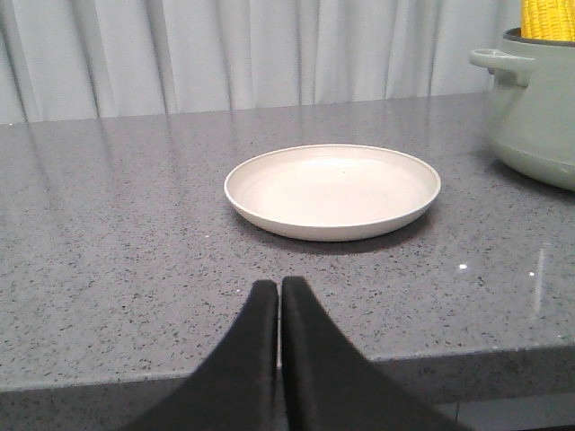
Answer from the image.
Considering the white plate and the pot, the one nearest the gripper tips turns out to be the white plate.
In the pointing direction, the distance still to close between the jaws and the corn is 352 mm.
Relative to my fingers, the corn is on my right.
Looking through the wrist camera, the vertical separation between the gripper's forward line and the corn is 73 mm up.
